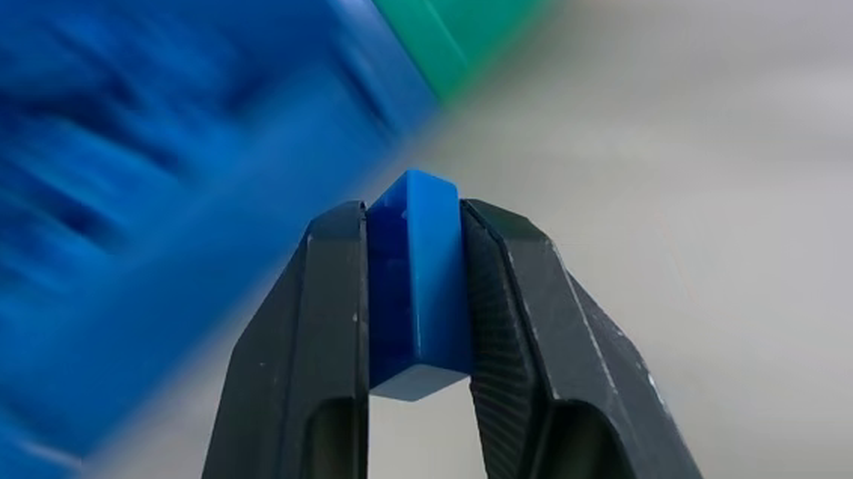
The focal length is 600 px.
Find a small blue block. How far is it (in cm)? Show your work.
Location: (413, 280)
Endpoints: (416, 170), (421, 398)
Apparent size = √((421 − 416)² + (398 − 170)²) = 228 px
Physical size ≈ 3.3 cm
Distance from the camera = focal length × physical size / apparent size = 600 × 3.3 / 228 = 8.7 cm
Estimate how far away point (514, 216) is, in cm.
8.6
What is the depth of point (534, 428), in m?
0.06
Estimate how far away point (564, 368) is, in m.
0.06
